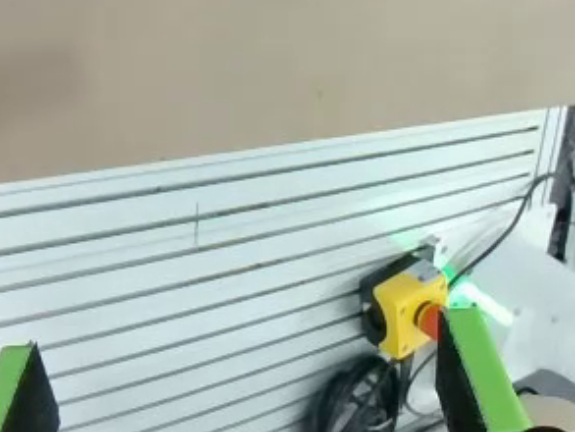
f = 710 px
| viewer distance to the surface at x=324, y=356 | 75.3 centimetres |
| farthest of the surface at x=367, y=177 and the surface at x=373, y=103 | The surface at x=367, y=177 |
| the surface at x=369, y=270 observed depth | 74.1 centimetres |
